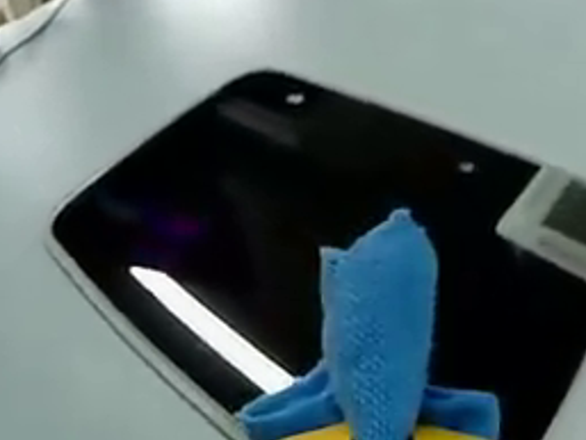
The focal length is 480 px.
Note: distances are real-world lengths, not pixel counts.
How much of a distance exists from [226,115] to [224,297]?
0.123 meters

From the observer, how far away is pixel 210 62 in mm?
323

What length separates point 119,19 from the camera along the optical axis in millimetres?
441

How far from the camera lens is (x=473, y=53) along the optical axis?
0.281 meters

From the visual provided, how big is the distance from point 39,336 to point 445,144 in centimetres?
20.0

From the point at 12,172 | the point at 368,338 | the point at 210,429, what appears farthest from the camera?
the point at 12,172

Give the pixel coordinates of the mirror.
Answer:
(331, 226)

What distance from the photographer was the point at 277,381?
148 millimetres

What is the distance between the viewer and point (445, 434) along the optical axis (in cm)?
9.8

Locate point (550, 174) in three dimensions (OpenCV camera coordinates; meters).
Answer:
(0.112, -0.020, 0.189)

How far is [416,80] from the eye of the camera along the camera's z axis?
26.5cm

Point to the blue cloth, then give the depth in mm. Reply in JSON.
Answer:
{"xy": [381, 340], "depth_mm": 113}

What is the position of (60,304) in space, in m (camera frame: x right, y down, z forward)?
(-0.102, 0.036, 0.191)

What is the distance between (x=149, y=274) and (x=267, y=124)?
10.4 centimetres

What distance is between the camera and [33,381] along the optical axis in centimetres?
16.6

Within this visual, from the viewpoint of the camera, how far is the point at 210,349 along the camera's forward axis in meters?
0.160

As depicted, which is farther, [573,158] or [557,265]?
[573,158]

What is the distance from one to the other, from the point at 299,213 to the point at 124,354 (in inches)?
3.56

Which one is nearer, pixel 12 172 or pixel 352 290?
pixel 352 290
